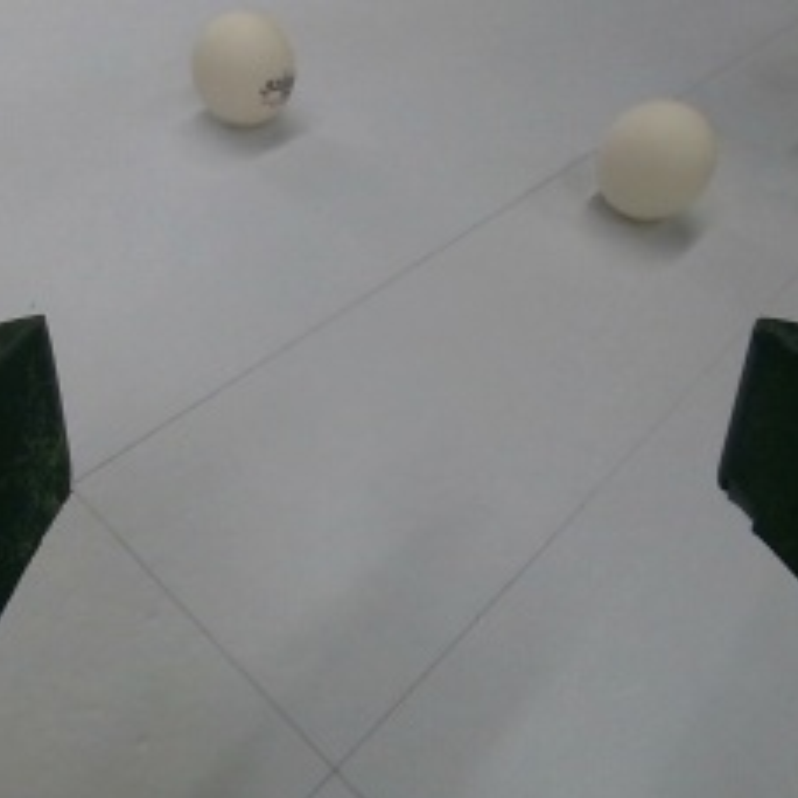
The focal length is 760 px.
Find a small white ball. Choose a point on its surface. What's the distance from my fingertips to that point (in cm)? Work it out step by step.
Where the fingertips would meet: pixel (379, 387), depth ≈ 10.8 cm
Small white ball: pixel (659, 152), depth ≈ 25.2 cm
Forward = object depth − fingertip depth = 25.2 − 10.8 = 14.4 cm
Right of the fingertips ≈ 10.0 cm
Down from the fingertips ≈ -8.5 cm
Total distance = √(forward² + right² + down²) = √(14.4² + 10.0² + (-8.5)²) = 19.5 cm
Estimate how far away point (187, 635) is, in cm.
16.2
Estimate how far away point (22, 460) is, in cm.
8.8
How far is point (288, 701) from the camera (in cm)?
15.5
